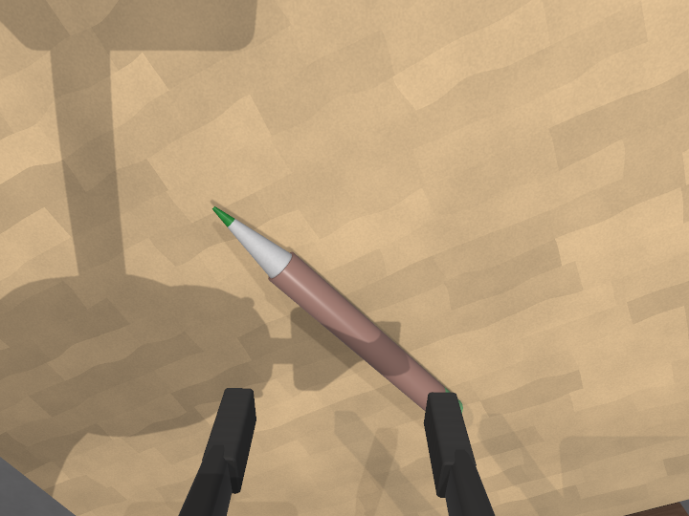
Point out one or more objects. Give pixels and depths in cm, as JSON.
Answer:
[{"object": "marker", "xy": [336, 313], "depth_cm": 16.1}]

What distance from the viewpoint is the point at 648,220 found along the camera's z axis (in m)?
0.16

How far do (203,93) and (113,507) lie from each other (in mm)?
223

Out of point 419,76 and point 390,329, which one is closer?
point 419,76

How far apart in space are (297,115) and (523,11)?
7.1 centimetres

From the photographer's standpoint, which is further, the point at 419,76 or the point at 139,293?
the point at 139,293

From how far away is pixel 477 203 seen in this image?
0.504 ft

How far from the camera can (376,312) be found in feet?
0.58

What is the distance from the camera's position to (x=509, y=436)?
20.8 centimetres

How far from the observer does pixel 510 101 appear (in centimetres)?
13.8

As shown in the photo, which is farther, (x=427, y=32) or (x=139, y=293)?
(x=139, y=293)

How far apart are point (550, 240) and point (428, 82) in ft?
0.23

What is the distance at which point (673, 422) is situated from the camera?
0.20 meters

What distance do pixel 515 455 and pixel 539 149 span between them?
148 millimetres

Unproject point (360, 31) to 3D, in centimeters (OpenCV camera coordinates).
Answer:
(0.5, -6.5, 12.9)

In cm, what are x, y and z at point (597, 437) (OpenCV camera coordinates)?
(11.7, 8.3, 20.8)

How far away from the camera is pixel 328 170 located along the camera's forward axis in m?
0.15

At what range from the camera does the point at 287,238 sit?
6.32 inches
